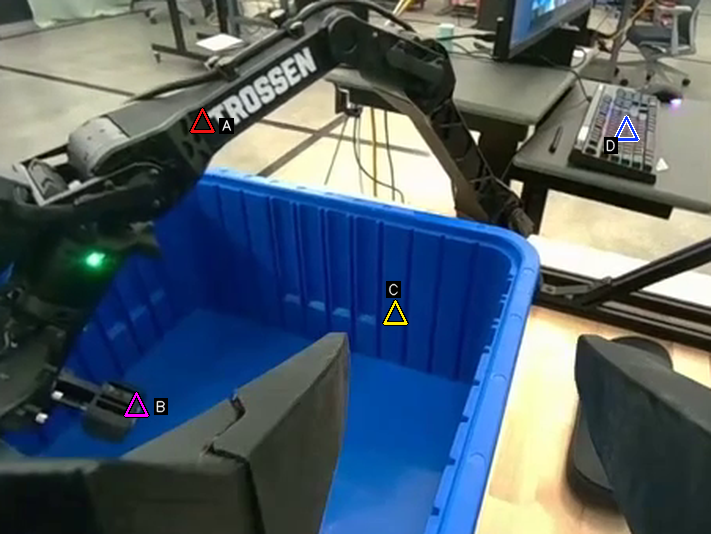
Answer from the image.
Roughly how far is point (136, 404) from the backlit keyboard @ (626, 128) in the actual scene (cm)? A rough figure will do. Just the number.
99
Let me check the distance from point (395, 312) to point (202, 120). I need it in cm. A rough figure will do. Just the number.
29
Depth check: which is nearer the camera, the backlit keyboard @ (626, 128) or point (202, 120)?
point (202, 120)
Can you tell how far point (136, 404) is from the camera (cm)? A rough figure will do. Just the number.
41
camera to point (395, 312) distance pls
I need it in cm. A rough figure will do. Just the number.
56
